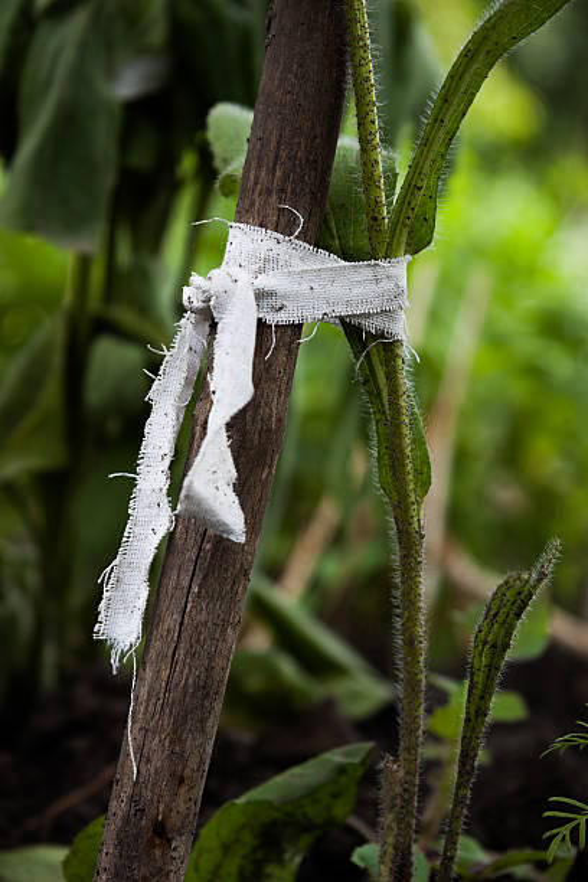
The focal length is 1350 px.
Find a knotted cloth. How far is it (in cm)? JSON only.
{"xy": [237, 310], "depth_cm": 39.8}
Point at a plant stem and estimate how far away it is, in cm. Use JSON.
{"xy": [408, 600], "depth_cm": 42.2}
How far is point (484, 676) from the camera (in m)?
0.414
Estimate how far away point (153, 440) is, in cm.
41.2
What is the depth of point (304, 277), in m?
0.412
